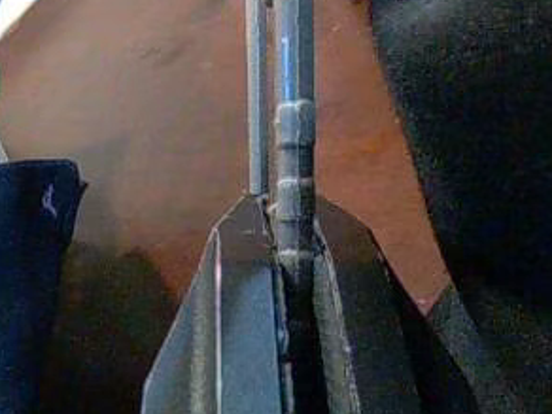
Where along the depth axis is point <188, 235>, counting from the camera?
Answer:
About 12.9 inches from the camera.
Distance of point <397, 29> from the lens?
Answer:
I'd estimate 3.8 inches.
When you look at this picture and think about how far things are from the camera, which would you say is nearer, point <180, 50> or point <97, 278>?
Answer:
Pretty sure it's point <97, 278>.
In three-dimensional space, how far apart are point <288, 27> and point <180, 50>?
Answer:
Looks like 15.8 inches.
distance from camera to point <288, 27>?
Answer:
It's roughly 3.3 inches from the lens.
